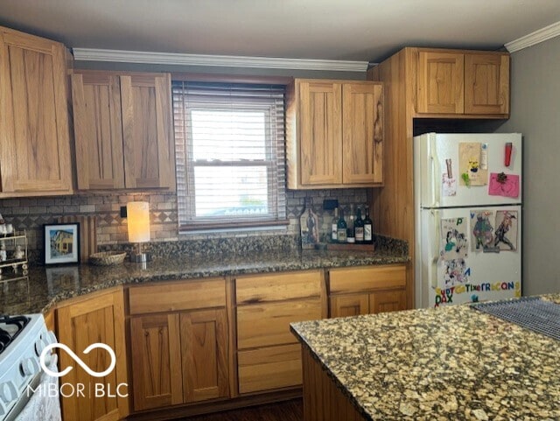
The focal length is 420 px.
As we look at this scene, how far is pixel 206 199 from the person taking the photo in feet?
9.89

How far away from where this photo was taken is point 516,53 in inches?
110

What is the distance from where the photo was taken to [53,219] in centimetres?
275

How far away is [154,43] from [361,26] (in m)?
1.27

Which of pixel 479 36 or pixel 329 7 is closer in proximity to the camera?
pixel 329 7

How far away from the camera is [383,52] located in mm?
2934

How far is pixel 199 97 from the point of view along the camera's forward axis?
2.95m

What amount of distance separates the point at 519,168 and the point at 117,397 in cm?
279

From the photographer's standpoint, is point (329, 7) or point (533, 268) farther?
point (533, 268)

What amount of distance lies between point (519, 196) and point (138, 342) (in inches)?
99.4

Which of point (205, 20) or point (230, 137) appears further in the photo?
point (230, 137)

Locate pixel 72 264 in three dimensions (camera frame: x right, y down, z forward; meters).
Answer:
(-1.33, 0.35, 2.70)

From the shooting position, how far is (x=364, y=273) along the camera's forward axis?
274 cm

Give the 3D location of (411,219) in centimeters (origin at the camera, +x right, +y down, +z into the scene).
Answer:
(86, 6, 276)

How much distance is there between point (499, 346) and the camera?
1265 millimetres

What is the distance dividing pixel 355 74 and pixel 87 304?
2432 millimetres

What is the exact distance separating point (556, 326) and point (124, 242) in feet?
8.13

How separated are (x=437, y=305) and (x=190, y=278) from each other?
1.52m

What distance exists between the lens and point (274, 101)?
10.2 feet

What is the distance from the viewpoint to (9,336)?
4.74 ft

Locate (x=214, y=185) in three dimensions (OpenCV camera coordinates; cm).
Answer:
(-47, -18, 302)
